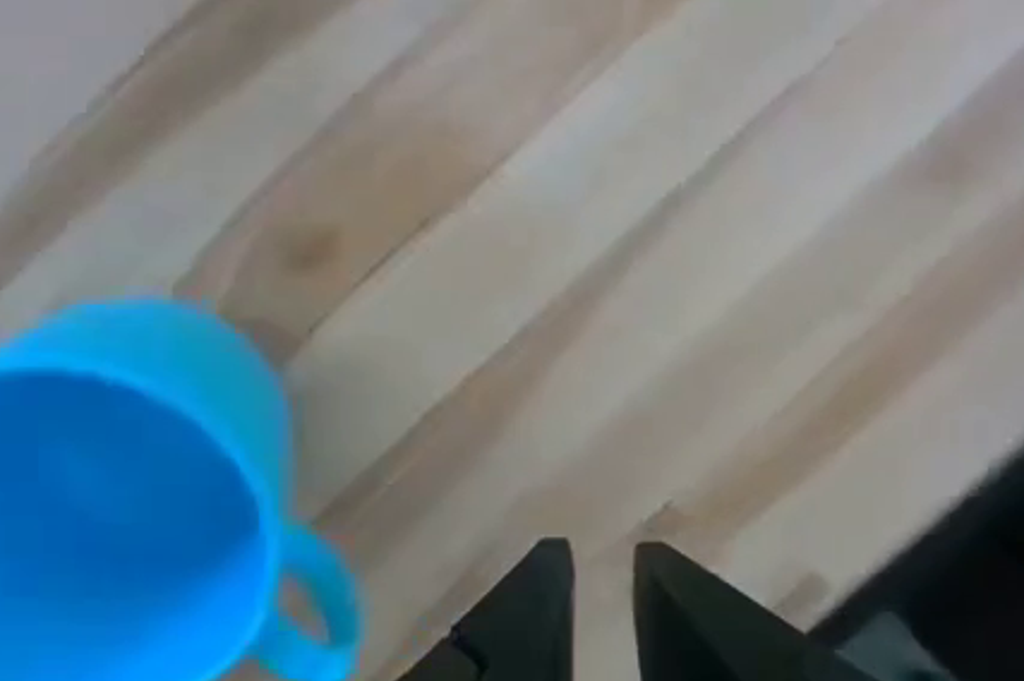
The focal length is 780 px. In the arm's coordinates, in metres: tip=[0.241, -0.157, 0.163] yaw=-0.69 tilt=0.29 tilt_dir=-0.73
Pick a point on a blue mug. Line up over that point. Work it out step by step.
Blue mug: pixel (63, 538)
Spot straight below the gripper: (424, 329)
Offset right in the image: about -0.115 m
Offset up in the image: about -0.052 m
Image right, in the arm's axes = (cos(yaw), sin(yaw)) = (cos(-0.69), sin(-0.69)) = (0.771, -0.637)
Image up, in the arm's axes = (-sin(yaw), cos(yaw)) = (0.637, 0.771)
Move = offset right * image right + offset up * image up = -0.115 * (0.771, -0.637) + (-0.052) * (0.637, 0.771) = (-0.122, 0.033) m
Target = tip + move = (0.241, -0.157) + (-0.122, 0.033) = (0.119, -0.124) m
Length of the move = sqrt((-0.122)^2 + 0.033^2) = 0.126 m
Lined up already (within 0.02 m)? 0.126 >= 0.02, so no
